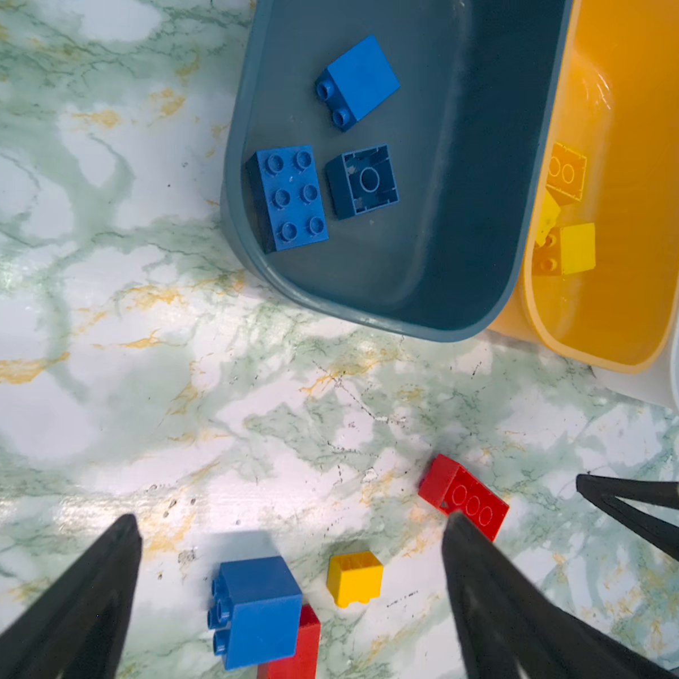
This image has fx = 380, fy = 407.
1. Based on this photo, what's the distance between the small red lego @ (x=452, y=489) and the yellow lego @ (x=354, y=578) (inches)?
3
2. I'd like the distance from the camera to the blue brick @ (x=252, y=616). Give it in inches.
8
